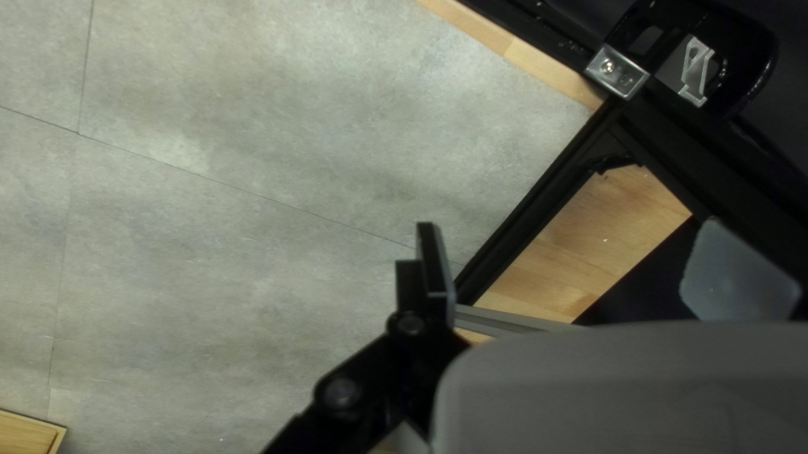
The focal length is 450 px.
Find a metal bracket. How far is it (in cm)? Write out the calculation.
Pixel: (612, 69)
Endpoints: (594, 57), (639, 89)
Span in pixels = √((639 - 594)² + (89 - 57)²) = 55 px
True span ≈ 3.5 cm
Distance = focal length · true span / span in pixels = 450 · 3.5 / 55 = 28.6 cm
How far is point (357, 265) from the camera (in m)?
0.392
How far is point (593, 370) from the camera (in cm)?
7.5
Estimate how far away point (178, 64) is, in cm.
27.2
